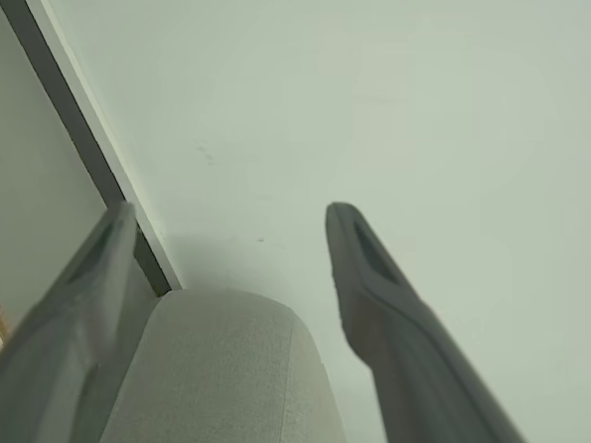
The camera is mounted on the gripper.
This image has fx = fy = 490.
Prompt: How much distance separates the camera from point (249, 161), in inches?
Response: 28.1

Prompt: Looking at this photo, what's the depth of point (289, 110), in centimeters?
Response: 66.3

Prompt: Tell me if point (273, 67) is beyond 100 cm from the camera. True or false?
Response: false

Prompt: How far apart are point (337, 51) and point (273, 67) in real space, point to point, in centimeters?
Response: 8.3

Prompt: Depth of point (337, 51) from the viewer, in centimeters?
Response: 61.3

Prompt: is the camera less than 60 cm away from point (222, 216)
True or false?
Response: false

